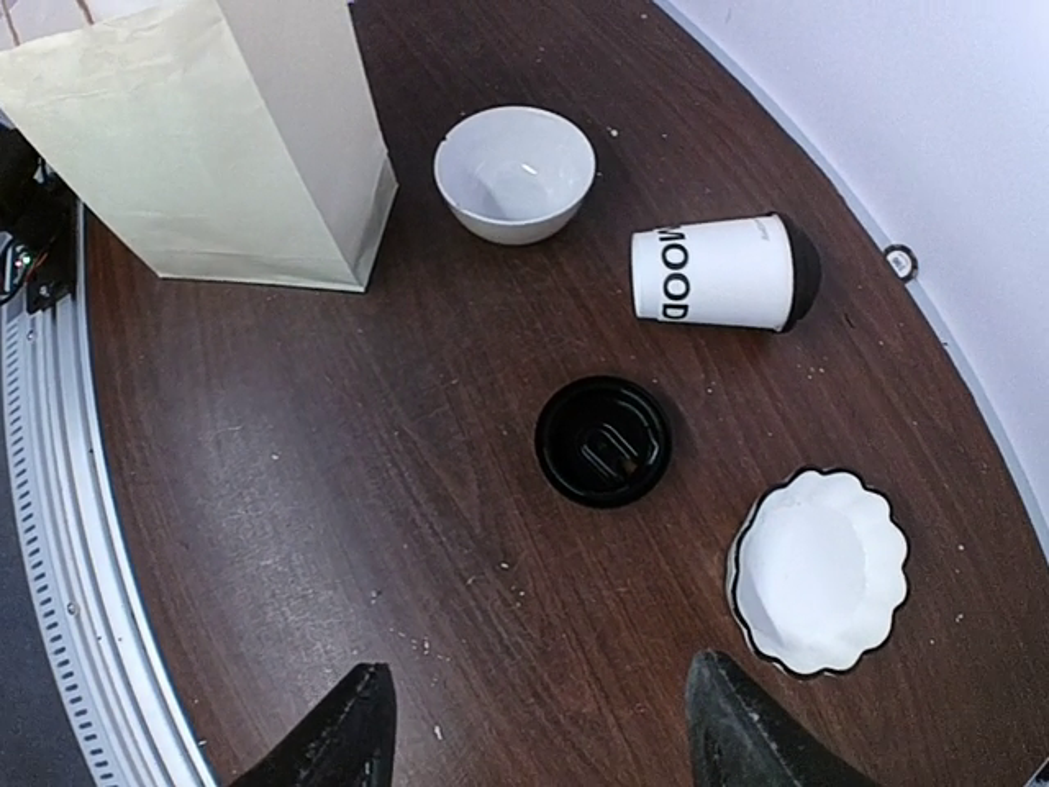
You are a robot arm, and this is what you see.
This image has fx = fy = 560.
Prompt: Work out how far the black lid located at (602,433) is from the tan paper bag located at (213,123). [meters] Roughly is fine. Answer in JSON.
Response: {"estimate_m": 0.30}

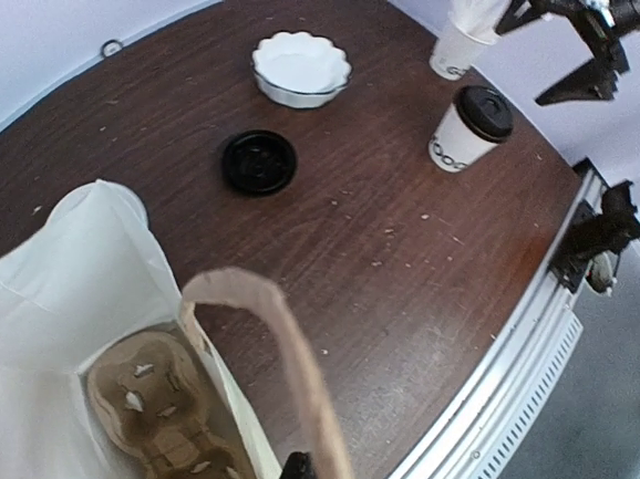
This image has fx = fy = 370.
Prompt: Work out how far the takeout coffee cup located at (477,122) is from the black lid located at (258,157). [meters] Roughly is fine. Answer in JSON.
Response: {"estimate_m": 0.27}

